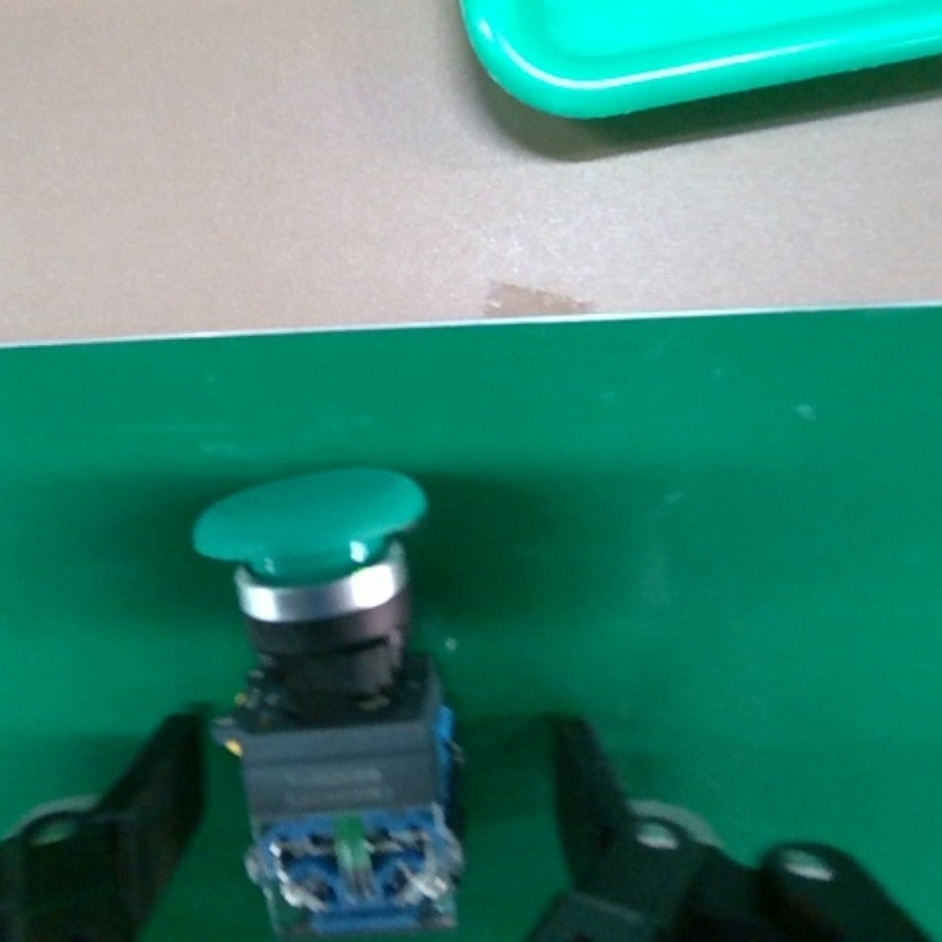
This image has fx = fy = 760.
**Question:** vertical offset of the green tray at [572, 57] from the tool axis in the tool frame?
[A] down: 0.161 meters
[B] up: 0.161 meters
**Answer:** [B] up: 0.161 meters

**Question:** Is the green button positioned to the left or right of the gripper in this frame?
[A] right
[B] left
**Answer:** [B] left

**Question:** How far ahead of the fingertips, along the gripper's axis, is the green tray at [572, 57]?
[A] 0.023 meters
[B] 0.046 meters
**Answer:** [B] 0.046 meters

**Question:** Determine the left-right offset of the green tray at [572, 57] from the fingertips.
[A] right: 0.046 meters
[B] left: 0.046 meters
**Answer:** [A] right: 0.046 meters

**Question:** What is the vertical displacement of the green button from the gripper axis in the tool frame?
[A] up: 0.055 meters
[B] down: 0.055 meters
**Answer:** [A] up: 0.055 meters

